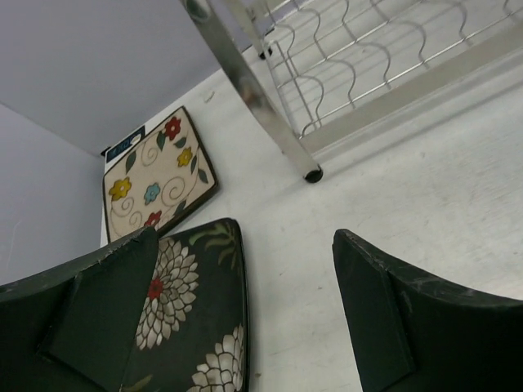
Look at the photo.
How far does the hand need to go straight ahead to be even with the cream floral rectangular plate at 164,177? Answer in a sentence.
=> Looking down the gripper's axis, the fingertips are behind the cream floral rectangular plate at 164,177 by 26.8cm.
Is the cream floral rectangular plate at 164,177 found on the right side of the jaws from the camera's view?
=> No
